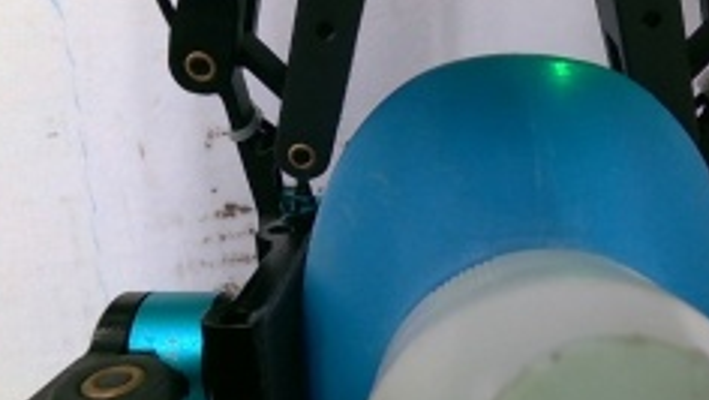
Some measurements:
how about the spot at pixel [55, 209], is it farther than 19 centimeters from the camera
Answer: Yes.
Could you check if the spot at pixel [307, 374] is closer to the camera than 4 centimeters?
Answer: No.
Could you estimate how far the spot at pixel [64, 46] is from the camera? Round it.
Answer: 31 centimeters.
